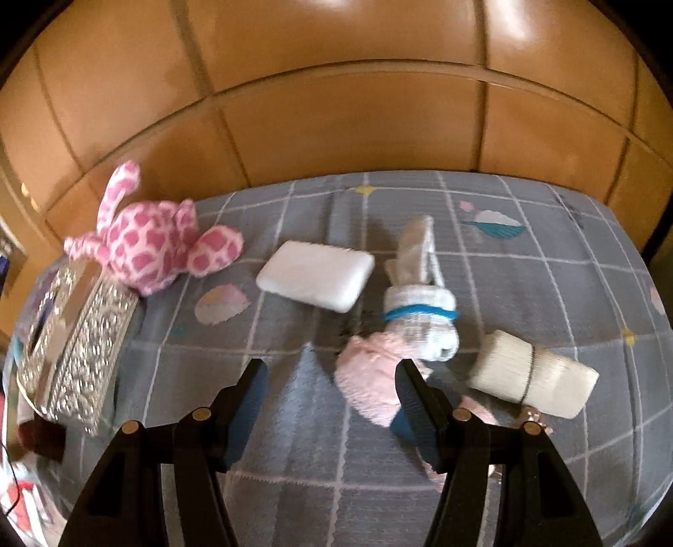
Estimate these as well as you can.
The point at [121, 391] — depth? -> 197 mm
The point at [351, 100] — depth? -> 277 mm
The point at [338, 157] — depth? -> 353 mm
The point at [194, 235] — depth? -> 273 mm
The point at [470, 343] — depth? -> 183 mm
